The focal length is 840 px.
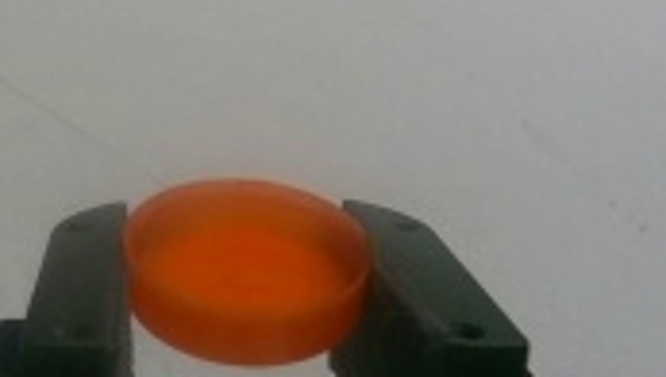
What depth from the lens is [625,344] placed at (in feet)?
0.627

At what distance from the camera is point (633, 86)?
264 mm

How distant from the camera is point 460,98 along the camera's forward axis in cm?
24.2

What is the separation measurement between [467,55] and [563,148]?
0.042 metres

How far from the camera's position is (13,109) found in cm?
19.8

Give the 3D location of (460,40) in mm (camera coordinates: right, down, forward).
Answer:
(36, -44, 263)

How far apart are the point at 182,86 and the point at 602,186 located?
0.109m

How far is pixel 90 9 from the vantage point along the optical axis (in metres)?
0.234

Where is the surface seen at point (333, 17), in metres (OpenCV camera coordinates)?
(-0.001, -0.051, 0.258)

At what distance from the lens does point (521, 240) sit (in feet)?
0.677

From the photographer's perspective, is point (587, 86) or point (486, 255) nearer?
point (486, 255)

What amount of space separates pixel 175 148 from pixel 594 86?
126mm

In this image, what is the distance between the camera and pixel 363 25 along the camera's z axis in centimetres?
25.8

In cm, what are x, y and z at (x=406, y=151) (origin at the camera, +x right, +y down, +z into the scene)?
(1.7, -0.9, 22.0)

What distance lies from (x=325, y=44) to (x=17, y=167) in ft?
0.329

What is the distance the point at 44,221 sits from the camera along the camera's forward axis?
175 millimetres

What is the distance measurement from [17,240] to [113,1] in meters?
0.096

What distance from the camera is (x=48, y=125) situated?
19.7cm

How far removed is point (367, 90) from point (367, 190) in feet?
0.128
